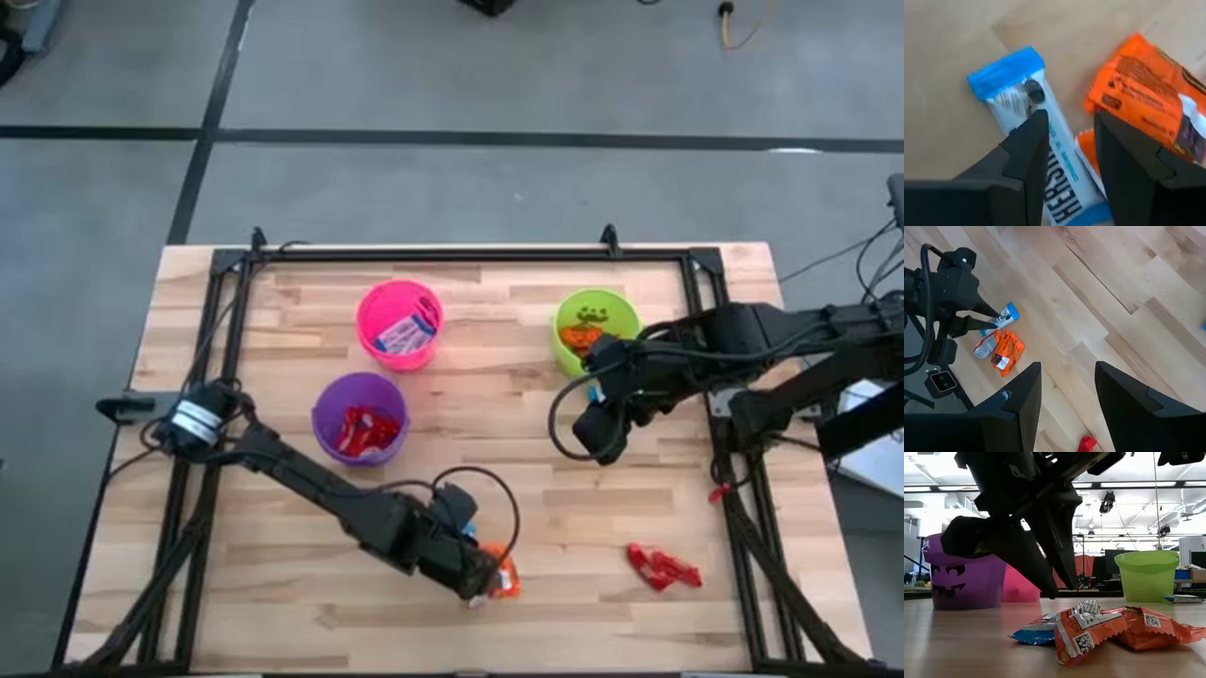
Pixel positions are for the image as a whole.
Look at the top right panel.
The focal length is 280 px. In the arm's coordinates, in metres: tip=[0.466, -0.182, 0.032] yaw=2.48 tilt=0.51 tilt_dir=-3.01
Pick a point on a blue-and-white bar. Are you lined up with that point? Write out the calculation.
Blue-and-white bar: pixel (1061, 146)
Spot straight below the gripper: (1052, 114)
Gap right in the picture ~ 0.004 m
Gap up in the picture ~ -0.015 m
Picture right, in the arm's axes = (cos(yaw), sin(yaw)) = (cos(2.48), sin(2.48)) = (-0.789, 0.614)
Picture up, in the arm's axes = (-sin(yaw), cos(yaw)) = (-0.614, -0.789)
Move = gap right * picture right + gap up * picture up = 0.004 * (-0.789, 0.614) + (-0.015) * (-0.614, -0.789) = (0.006, 0.014) m
Target = tip + move = (0.466, -0.182) + (0.006, 0.014) = (0.472, -0.168) m
Distance to move = sqrt(0.006**2 + 0.014**2) = 0.015 m
Lined up (within 0.02 m)? 0.015 < 0.02, so yes
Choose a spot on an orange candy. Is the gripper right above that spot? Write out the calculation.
Orange candy: pixel (1156, 95)
Spot straight below the gripper: (1052, 114)
Gap right in the picture ~ 0.051 m
Gap up in the picture ~ 0.007 m
Picture right, in the arm's axes = (cos(yaw), sin(yaw)) = (cos(2.48), sin(2.48)) = (-0.789, 0.614)
Picture up, in the arm's axes = (-sin(yaw), cos(yaw)) = (-0.614, -0.789)
Move = gap right * picture right + gap up * picture up = 0.051 * (-0.789, 0.614) + 0.007 * (-0.614, -0.789) = (-0.045, 0.026) m
Target = tip + move = (0.466, -0.182) + (-0.045, 0.026) = (0.421, -0.156) m
Distance to move = sqrt((-0.045)**2 + 0.026**2) = 0.052 m
Lined up (within 0.02 m)? 0.052 >= 0.02, so no
